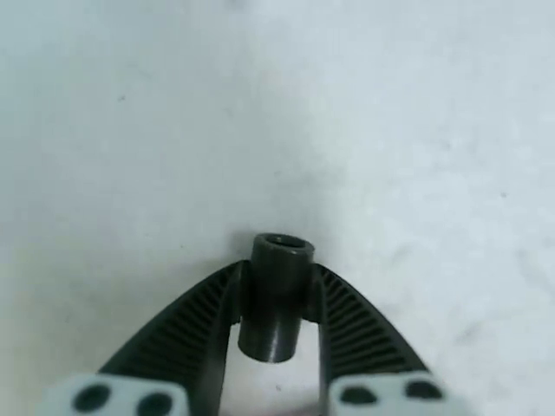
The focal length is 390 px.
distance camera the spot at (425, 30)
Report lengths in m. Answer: 0.120 metres
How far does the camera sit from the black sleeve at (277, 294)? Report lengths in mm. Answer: 115 millimetres
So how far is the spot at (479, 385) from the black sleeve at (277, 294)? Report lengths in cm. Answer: 8.4 centimetres
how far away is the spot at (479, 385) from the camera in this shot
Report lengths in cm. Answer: 13.9 centimetres
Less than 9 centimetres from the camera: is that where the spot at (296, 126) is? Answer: no
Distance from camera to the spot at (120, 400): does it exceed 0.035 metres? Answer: yes
